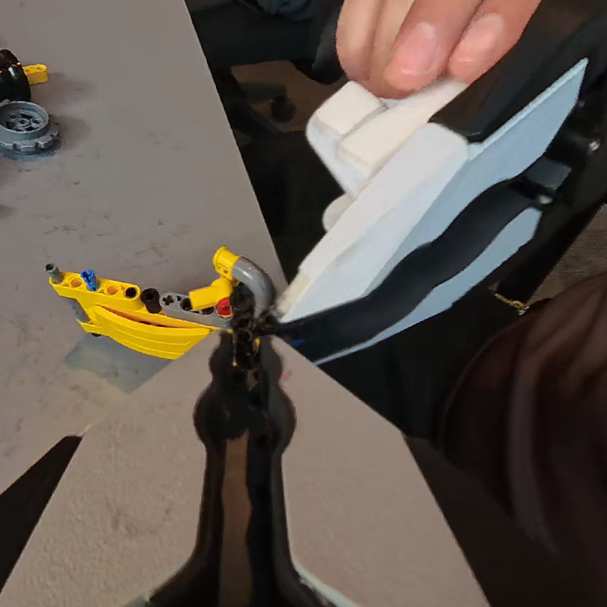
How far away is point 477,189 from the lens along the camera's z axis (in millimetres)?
157

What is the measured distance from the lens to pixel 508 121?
14.6cm

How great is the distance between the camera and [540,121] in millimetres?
156

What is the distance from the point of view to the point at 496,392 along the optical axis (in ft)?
1.13

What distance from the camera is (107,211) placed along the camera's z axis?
0.30 metres

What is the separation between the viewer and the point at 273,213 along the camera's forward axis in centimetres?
84.3

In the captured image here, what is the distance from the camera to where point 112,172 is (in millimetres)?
325

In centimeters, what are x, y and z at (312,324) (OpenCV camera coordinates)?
(0.2, 0.8, 16.1)

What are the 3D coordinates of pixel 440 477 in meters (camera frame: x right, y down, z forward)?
(0.022, 0.030, 0.086)

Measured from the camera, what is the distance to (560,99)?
0.16 metres

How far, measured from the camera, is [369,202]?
0.15 metres

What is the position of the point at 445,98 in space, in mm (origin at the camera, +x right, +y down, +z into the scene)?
(39, -56, 166)
